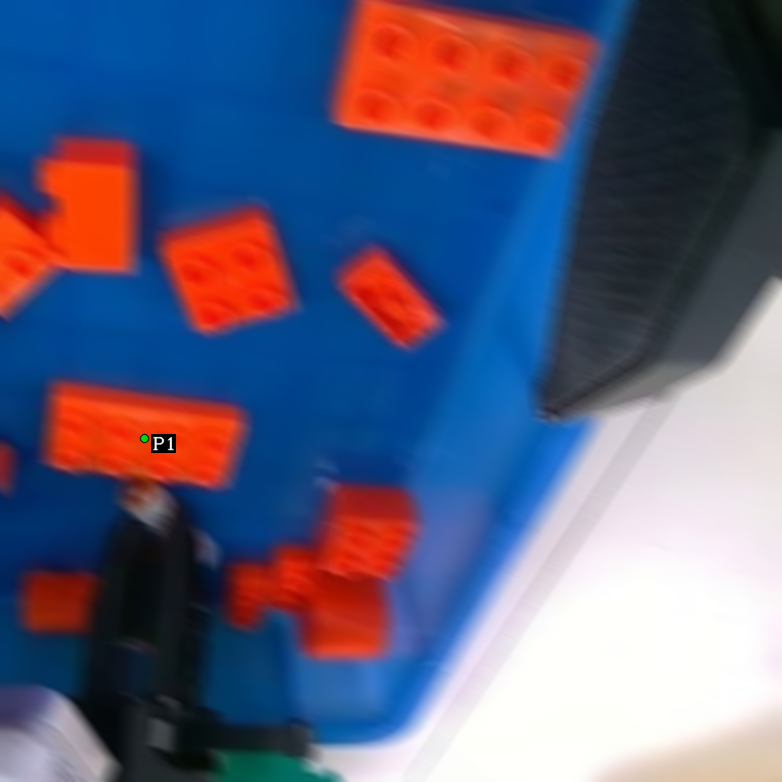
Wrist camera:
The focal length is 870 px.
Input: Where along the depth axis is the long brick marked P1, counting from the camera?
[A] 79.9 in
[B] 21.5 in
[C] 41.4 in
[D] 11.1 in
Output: [D]
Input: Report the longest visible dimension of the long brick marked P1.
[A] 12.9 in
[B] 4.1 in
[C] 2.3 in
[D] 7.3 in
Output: [C]
